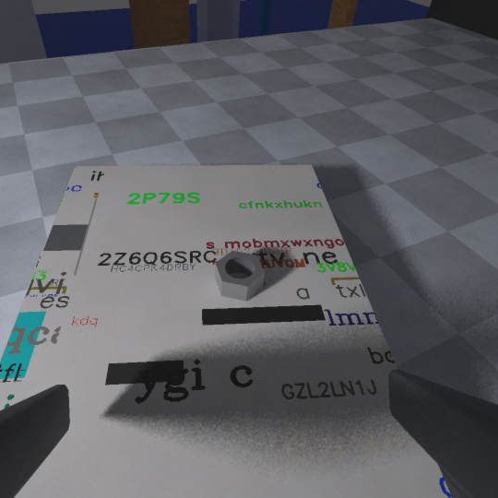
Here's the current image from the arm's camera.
<question>I want to point straight at the nut near (240, 266). In my camera view, up or down?</question>
<answer>Up.</answer>
<question>The book near (202, 353), left of the hand or right of it?</question>
<answer>Pretty sure it's left.</answer>
<question>does the gripper need to shift left to line up with point (155, 197)</question>
<answer>Yes.</answer>
<question>How much up or down, in end-effector terms, separates the jaws' aim from the book near (202, 353)?</question>
<answer>0.7cm up.</answer>
<question>Give the along-axis distance from the fingertip plane to the nut near (240, 266).</question>
<answer>Still 5.6cm.</answer>
